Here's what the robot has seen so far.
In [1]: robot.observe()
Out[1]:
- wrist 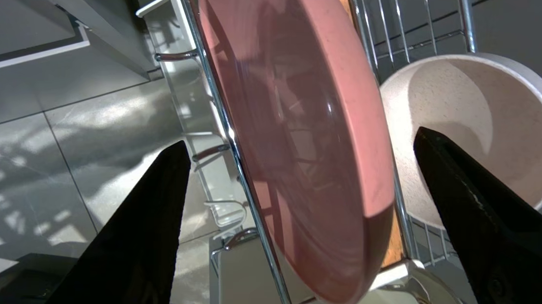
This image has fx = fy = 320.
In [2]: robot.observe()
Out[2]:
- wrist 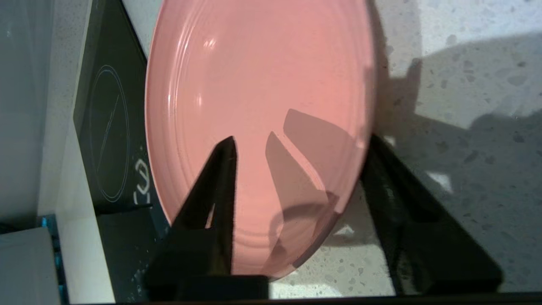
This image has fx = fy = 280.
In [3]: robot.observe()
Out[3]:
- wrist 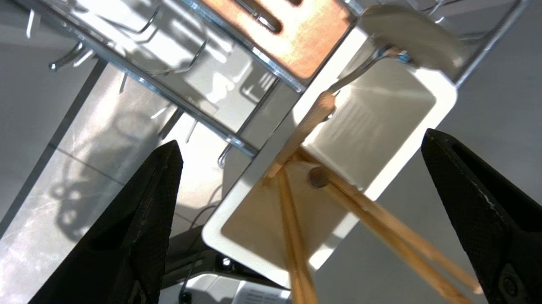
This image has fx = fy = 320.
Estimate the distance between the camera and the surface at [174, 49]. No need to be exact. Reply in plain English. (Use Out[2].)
The surface at [174, 49] lies at roughly 25 centimetres from the camera.
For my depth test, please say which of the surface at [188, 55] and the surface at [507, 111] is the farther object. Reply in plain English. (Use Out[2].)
For the surface at [188, 55] versus the surface at [507, 111], the deeper object is the surface at [188, 55].
